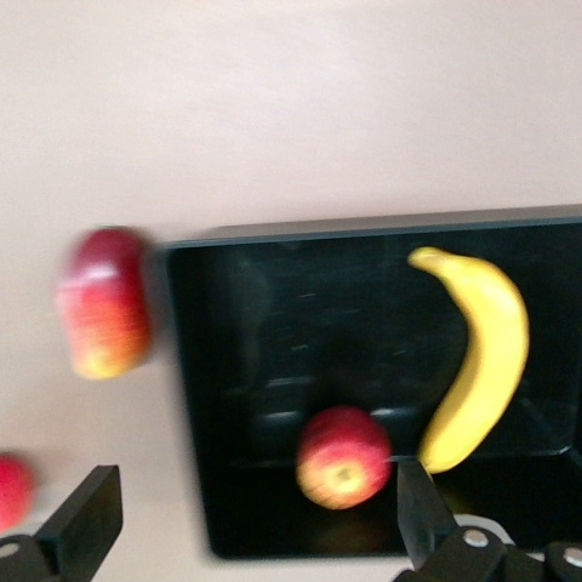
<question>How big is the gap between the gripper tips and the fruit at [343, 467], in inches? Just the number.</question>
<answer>8</answer>
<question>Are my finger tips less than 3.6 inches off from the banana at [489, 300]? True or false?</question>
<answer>false</answer>
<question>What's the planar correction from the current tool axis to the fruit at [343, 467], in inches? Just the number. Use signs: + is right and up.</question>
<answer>(2, -3)</answer>
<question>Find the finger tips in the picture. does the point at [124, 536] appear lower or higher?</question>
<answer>lower</answer>
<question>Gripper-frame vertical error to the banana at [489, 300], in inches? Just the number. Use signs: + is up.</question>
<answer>2</answer>
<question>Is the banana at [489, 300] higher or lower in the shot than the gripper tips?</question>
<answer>higher</answer>
